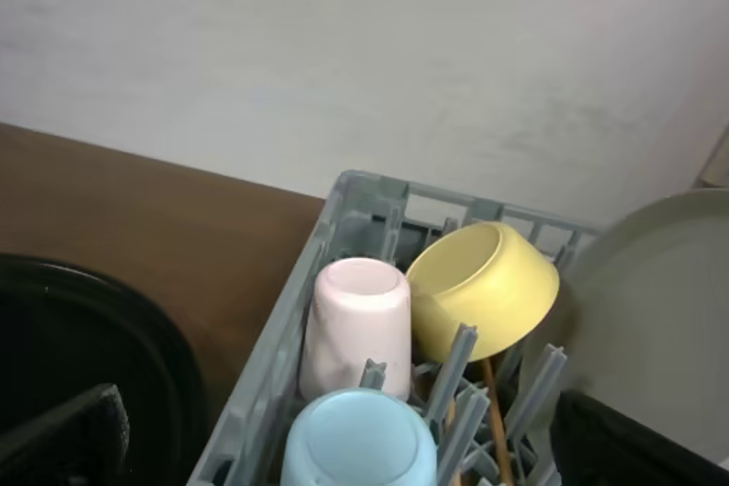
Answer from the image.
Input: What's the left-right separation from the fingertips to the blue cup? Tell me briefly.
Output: That's 0.3 inches to the right.
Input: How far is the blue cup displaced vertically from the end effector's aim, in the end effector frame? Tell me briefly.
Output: 2.6 inches down relative to the gripper axis.
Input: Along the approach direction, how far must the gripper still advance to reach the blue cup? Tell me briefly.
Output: 1.9 inches forward.
